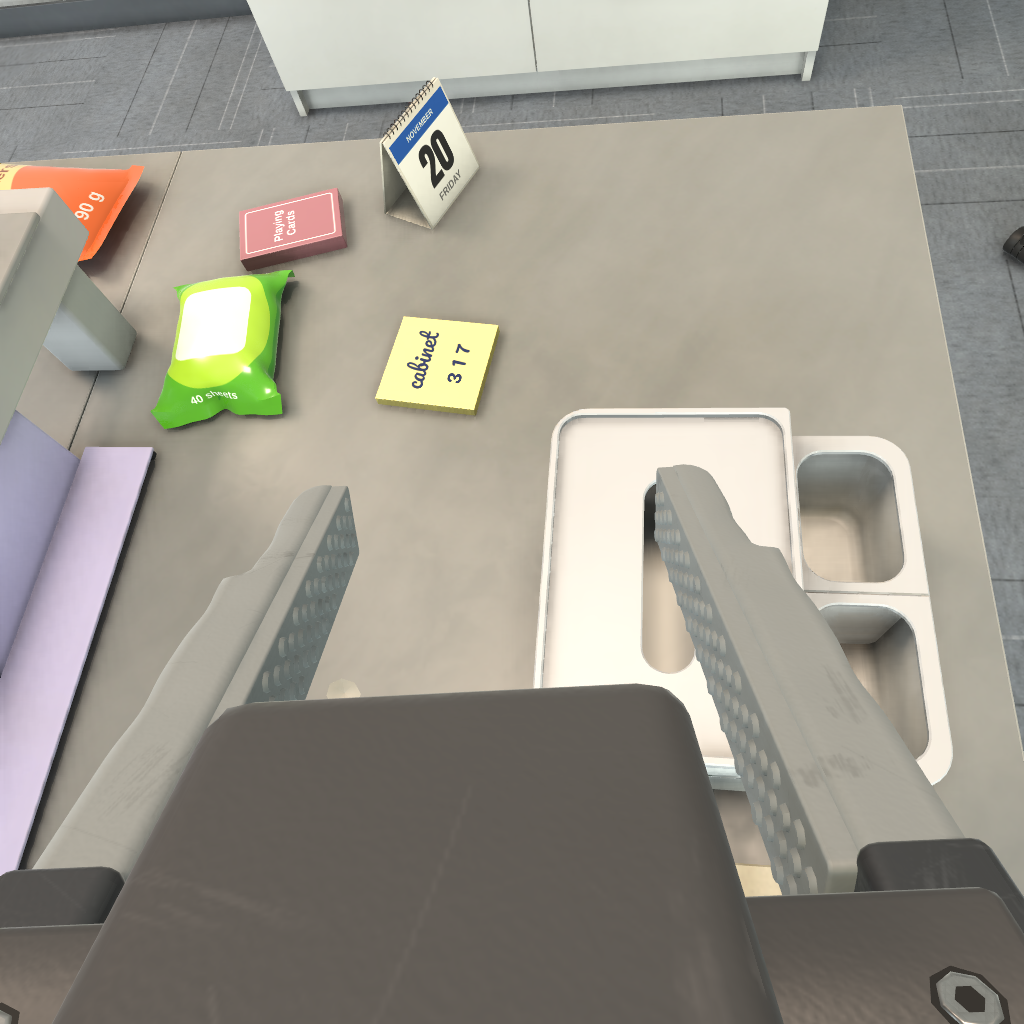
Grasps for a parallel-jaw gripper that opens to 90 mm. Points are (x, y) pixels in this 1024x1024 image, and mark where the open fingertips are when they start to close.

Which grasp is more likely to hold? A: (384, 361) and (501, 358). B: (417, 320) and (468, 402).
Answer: A

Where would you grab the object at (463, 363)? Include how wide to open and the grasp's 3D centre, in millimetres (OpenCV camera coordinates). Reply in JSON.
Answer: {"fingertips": [[383, 360], [497, 372]], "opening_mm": 90, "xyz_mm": [-54, -108, 581]}

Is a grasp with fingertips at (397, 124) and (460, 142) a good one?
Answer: Yes

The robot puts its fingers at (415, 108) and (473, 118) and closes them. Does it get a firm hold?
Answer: Yes

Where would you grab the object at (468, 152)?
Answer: [[371, 168], [464, 112]]

